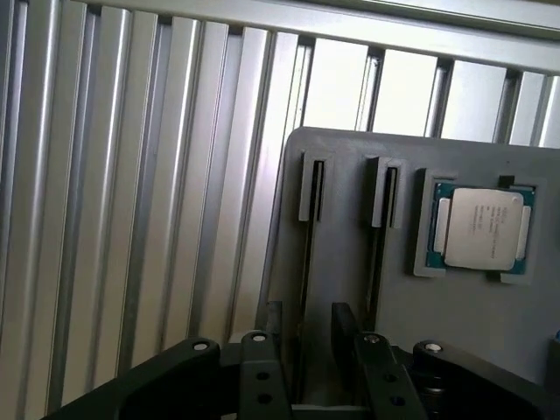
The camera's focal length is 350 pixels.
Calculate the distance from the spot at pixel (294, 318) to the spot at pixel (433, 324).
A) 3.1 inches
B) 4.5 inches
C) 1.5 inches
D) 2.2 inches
A
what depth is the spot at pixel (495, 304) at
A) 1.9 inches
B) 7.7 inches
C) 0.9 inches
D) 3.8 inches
B
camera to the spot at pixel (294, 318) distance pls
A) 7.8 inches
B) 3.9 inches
A
